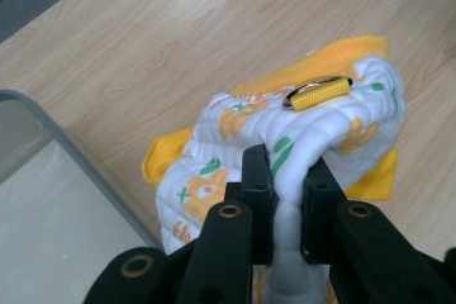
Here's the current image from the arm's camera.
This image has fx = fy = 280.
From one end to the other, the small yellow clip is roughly 2.7 centimetres.
